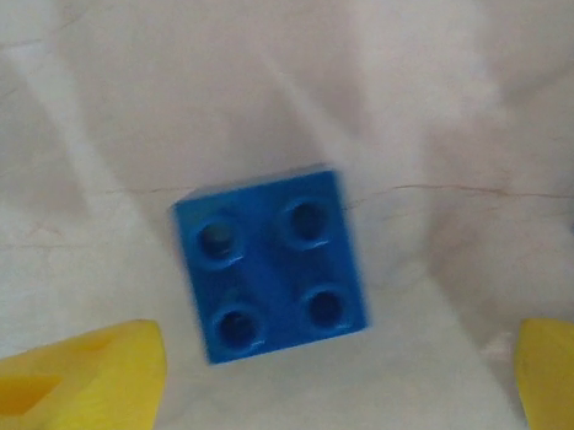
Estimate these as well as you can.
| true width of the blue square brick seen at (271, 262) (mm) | 31 |
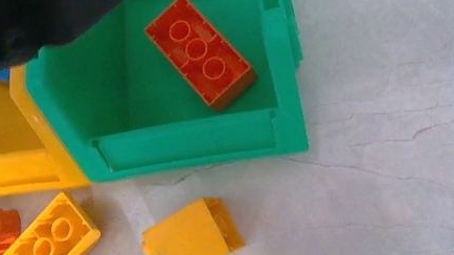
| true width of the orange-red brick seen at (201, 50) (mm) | 31 |
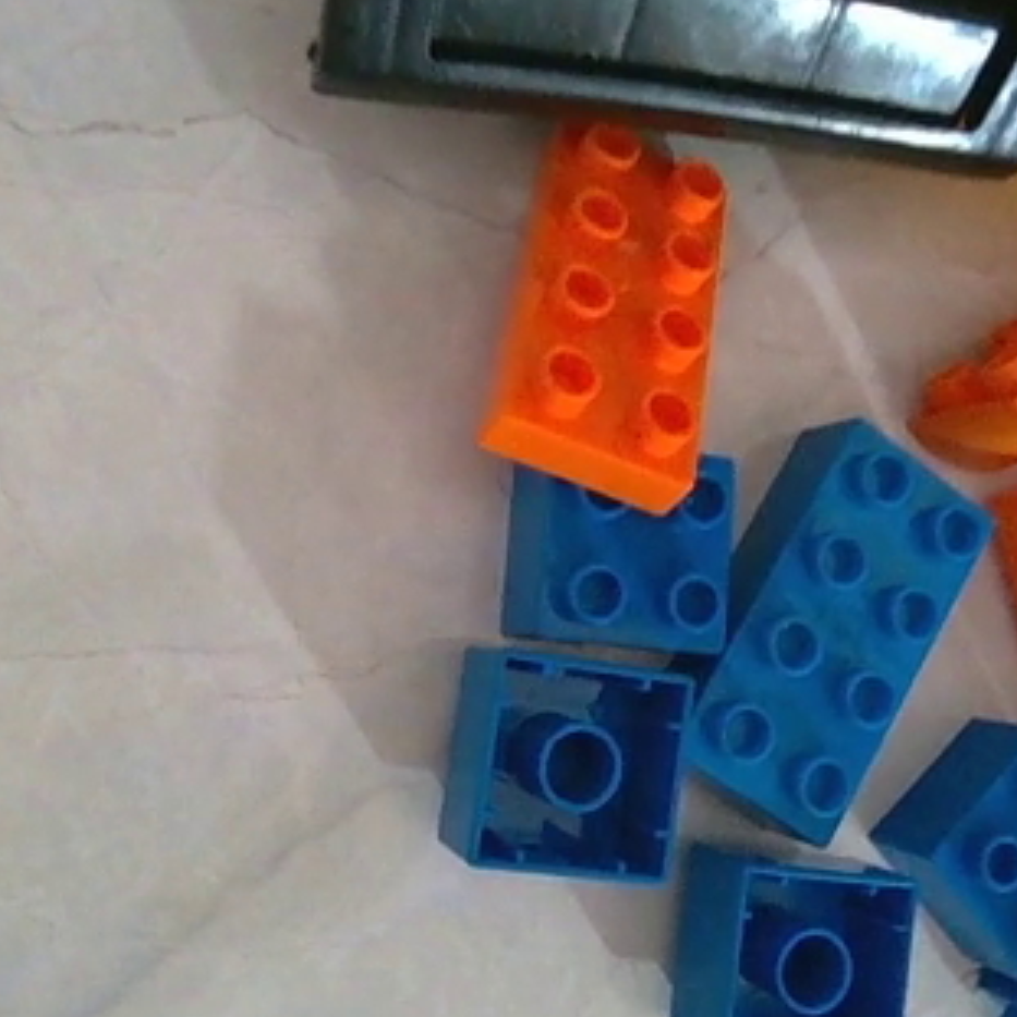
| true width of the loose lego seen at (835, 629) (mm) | 35 |
